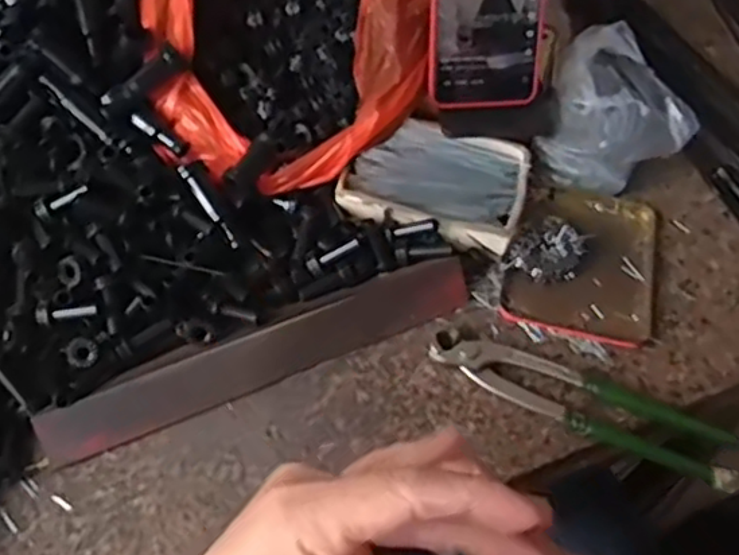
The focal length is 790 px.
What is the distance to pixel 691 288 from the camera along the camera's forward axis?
1.862 ft

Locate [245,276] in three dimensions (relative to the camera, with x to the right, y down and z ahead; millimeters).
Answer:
(-84, -1, 533)

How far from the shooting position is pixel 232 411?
50.5 centimetres

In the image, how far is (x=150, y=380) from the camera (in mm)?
484

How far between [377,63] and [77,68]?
20.8 cm

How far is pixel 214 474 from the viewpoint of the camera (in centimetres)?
48.2

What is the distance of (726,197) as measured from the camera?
0.612 metres

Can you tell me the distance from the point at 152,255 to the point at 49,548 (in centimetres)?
18.9

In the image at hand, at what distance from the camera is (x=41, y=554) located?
1.481 ft

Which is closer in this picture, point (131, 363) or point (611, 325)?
point (131, 363)

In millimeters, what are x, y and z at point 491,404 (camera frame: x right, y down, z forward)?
(78, 81, 514)

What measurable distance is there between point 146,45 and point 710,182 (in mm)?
435

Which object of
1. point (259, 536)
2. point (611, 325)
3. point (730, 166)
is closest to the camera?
point (259, 536)

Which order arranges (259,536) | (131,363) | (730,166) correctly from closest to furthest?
(259,536) < (131,363) < (730,166)

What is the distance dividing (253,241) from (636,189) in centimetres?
29.1

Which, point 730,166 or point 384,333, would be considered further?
point 730,166

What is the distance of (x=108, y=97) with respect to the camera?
0.544 meters

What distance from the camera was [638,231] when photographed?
592mm

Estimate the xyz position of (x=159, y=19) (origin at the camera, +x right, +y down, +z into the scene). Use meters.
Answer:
(-0.150, -0.184, 0.555)

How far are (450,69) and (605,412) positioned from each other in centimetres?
25.2

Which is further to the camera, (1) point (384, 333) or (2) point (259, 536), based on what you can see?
(1) point (384, 333)

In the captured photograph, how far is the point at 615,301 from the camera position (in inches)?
22.04

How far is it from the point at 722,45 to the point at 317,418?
48.8cm
